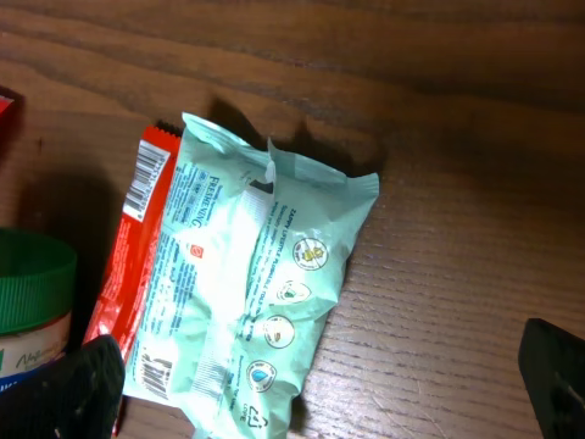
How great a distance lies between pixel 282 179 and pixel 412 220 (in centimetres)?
5.3

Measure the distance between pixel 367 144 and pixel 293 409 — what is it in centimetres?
11.9

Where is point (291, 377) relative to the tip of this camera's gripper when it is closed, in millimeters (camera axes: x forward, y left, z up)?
(61, 4, -28)

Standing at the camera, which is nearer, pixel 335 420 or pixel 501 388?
pixel 501 388

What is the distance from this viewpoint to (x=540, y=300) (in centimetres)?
14.2

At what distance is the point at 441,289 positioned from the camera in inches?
5.98

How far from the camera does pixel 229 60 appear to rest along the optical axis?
168 millimetres

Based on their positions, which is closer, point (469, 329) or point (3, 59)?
point (469, 329)

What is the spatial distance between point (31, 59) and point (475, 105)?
20.5 cm

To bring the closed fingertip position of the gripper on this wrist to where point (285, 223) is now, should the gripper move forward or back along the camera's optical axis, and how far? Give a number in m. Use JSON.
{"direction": "forward", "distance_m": 0.047}

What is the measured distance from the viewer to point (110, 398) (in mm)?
93

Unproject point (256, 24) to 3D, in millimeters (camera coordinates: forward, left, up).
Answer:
(163, 15, 80)

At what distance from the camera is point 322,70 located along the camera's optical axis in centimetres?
15.7

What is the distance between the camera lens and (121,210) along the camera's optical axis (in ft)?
0.623

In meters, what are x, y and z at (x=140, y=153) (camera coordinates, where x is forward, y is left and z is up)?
(0.178, 0.067, 0.029)

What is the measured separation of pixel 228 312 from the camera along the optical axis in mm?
153

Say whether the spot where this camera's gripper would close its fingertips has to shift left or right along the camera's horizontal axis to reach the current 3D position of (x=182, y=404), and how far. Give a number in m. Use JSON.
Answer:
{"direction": "left", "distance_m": 0.048}

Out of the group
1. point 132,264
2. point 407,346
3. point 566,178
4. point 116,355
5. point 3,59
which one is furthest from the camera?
point 3,59

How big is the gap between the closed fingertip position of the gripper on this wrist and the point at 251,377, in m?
0.068

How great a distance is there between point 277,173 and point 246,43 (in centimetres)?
6.1

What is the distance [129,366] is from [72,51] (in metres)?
0.146

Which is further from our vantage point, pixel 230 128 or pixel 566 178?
pixel 230 128

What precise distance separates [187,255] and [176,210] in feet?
0.058

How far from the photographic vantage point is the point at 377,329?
161mm

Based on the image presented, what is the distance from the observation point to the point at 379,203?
0.510ft

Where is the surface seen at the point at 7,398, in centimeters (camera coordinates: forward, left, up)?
(6.8, 4.8, -3.0)

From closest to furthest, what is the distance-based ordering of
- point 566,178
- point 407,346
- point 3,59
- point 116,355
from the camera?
1. point 116,355
2. point 566,178
3. point 407,346
4. point 3,59
